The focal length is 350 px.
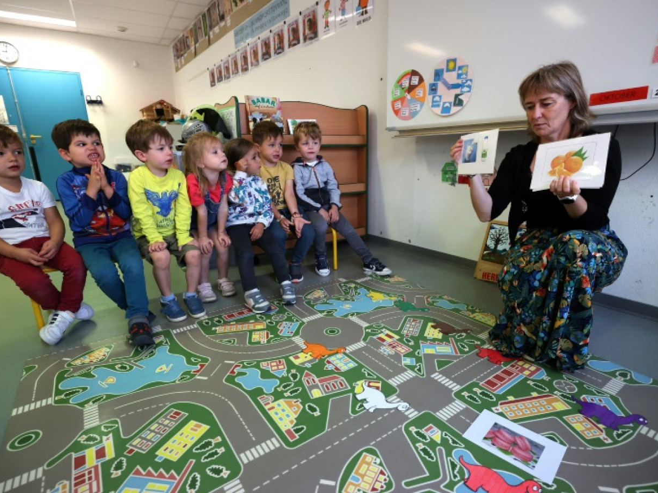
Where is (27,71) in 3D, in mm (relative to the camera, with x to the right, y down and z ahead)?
(-4543, -2648, 5480)

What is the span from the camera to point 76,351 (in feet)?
4.82

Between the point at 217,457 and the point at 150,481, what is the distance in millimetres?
154

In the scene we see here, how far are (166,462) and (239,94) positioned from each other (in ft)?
15.1

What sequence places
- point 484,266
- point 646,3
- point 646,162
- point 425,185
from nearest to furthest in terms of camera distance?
point 646,3
point 646,162
point 484,266
point 425,185

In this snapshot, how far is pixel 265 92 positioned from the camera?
13.5 ft

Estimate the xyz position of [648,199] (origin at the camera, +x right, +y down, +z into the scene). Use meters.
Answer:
(1.45, -0.21, 1.54)

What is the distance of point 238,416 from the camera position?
3.47 ft

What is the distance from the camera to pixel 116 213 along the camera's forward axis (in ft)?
5.53

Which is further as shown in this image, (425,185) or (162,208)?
(425,185)

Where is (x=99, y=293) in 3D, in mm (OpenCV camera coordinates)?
(-1337, 277, 2106)

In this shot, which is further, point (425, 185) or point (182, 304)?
point (425, 185)

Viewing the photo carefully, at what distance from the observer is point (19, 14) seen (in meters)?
4.99

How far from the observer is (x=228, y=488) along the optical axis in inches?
32.8

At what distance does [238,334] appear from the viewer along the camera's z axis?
1552 mm

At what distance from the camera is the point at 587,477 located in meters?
0.82

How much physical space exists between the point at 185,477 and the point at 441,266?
1.92 meters

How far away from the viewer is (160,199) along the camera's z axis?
5.61 ft

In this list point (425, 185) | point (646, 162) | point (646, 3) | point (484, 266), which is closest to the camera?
point (646, 3)

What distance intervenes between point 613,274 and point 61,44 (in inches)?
301

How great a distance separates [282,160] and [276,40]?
6.09 ft

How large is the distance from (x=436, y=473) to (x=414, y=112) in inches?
78.1
